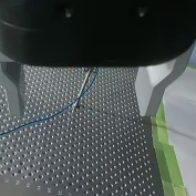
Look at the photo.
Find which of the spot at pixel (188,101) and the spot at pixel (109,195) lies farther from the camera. the spot at pixel (188,101)
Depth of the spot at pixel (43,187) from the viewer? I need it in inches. 24.1 inches
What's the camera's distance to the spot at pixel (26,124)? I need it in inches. 27.8 inches
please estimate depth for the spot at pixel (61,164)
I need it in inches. 26.3 inches
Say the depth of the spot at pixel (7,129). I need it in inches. 27.1 inches
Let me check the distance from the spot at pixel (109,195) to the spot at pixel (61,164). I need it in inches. 4.3 inches
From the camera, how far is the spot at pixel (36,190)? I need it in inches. 23.6 inches
